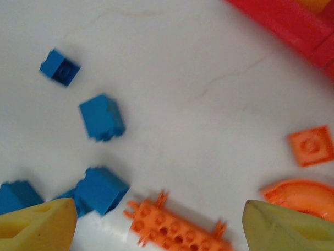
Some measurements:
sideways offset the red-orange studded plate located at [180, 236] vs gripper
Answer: right 2cm
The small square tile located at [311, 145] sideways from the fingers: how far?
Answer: right 14cm
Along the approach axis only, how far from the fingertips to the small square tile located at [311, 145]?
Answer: 10cm
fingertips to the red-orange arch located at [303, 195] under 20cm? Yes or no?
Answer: yes
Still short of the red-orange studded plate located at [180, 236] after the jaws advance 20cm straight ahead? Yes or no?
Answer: no
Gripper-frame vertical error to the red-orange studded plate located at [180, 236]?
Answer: down 11cm
